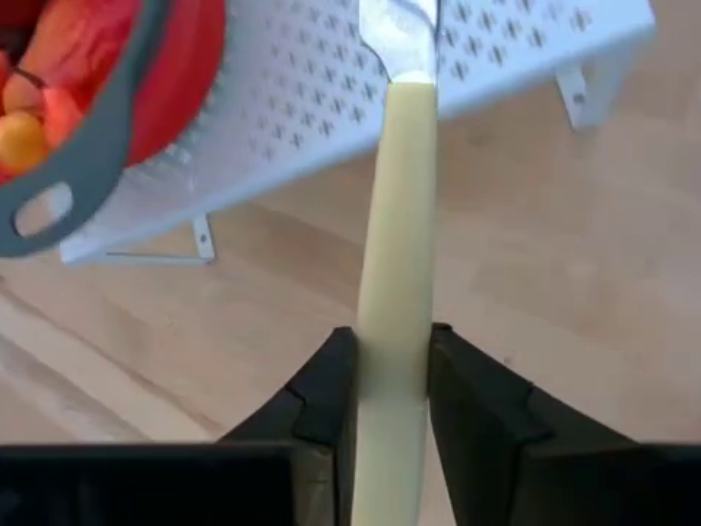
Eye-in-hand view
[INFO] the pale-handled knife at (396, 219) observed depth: 106 mm
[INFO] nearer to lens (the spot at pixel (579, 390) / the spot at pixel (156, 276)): the spot at pixel (579, 390)
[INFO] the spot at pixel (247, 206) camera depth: 397 mm
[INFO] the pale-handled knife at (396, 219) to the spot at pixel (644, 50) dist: 282 mm
